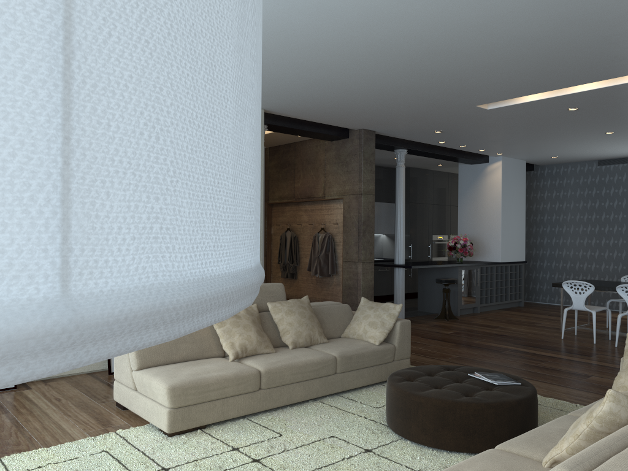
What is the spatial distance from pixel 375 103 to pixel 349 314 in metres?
2.60

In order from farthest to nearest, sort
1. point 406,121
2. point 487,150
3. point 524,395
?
point 487,150 → point 406,121 → point 524,395

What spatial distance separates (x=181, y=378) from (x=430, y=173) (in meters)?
9.95

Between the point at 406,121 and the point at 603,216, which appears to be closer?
the point at 406,121

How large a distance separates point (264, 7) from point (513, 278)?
8.76 m

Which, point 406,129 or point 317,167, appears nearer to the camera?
point 406,129

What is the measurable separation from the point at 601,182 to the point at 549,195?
1.09 m

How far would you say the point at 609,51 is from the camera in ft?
15.2

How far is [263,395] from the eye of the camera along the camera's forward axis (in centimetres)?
418

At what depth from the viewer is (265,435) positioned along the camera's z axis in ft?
12.3

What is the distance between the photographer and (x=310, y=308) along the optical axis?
17.0 feet

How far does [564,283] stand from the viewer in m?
7.55

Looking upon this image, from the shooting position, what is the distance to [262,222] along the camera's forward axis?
270 inches

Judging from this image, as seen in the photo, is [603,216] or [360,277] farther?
[603,216]

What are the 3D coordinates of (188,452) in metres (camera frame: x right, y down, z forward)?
(-0.79, 1.37, 3.43)

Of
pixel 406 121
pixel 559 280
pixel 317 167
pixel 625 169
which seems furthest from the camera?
pixel 559 280

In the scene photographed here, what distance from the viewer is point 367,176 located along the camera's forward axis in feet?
26.5

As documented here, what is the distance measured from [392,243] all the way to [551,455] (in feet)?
33.9

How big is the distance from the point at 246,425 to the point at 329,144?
5.48 metres

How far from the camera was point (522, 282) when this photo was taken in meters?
11.2

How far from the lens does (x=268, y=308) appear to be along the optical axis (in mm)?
4947

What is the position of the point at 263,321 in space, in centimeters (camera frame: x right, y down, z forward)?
(-46, 78, 491)

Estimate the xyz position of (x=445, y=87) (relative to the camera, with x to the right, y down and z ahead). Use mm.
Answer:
(1400, -1576, 5788)
